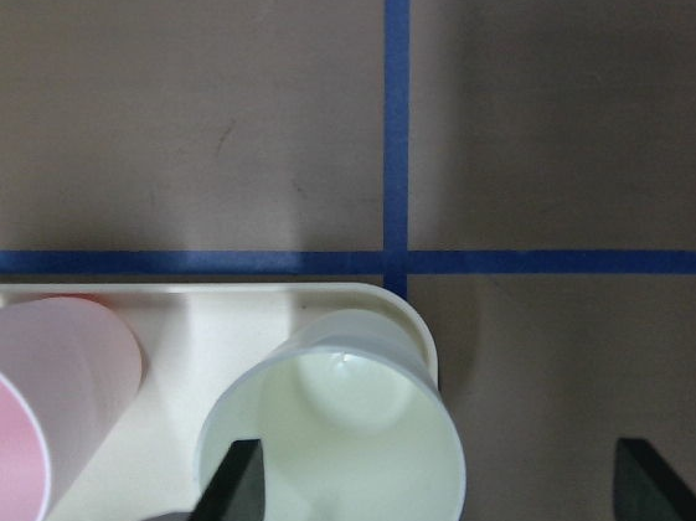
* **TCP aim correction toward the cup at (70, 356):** left: 0.121 metres, then up: 0.017 metres
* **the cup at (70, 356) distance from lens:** 0.188 metres
